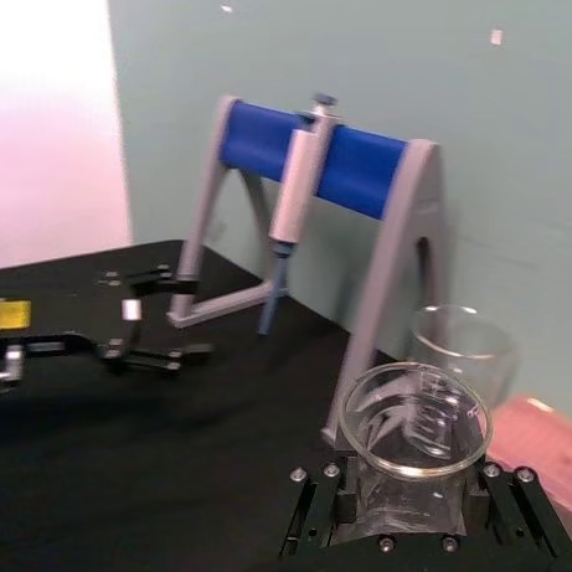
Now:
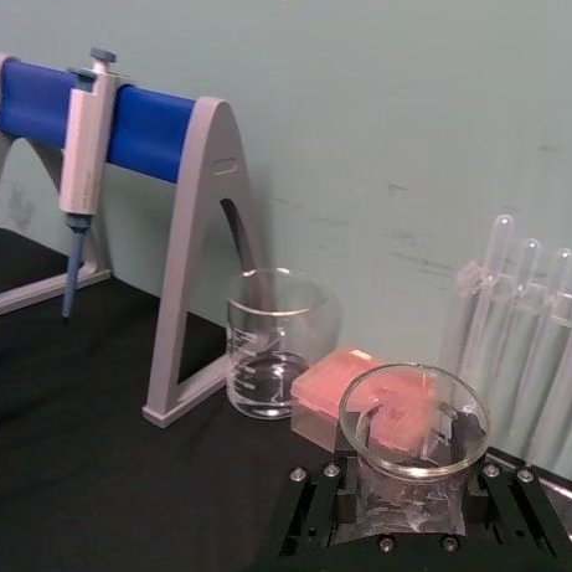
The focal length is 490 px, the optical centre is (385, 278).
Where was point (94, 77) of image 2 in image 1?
[315, 119]
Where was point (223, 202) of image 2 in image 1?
[420, 240]
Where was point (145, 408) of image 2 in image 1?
[325, 430]
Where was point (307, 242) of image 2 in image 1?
[491, 283]
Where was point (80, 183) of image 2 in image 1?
[291, 213]
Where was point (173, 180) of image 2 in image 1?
[377, 216]
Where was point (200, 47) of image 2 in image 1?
[403, 88]
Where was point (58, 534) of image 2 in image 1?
[256, 545]
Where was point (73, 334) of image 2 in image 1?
[259, 348]
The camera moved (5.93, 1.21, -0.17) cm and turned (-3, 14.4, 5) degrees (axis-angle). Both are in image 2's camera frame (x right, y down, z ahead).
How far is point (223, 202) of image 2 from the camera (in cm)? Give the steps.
Same point in image 1: (420, 240)
Lens distortion: small
Without the rotation = (420, 240) rotated by (3, -14.4, -5) degrees = (291, 216)
Disparity in x = 291 - 223 = 68 px
Pixels from centre = 291 - 385 = -94 px
Depth = (focal length × move right - pixels from centre × move ahead) / disparity = (490 × 5.93 - (-94) × (-0.17)) / 68 = (2905.7 - 15.98) / 68 = 2889.72 / 68 = 42.5 cm
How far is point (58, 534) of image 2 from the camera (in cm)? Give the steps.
Same point in image 1: (256, 545)
Lens distortion: small
Without the rotation = (256, 545) rotated by (3, -14.4, -5) degrees = (144, 553)
Disparity in x = 144 - 58 = 86 px
Pixels from centre = 144 - 385 = -241 px
Depth = (focal length × move right - pixels from centre × move ahead) / disparity = (490 × 5.93 - (-241) × (-0.17)) / 86 = (2905.7 - 40.97) / 86 = 2864.73 / 86 = 33.3 cm
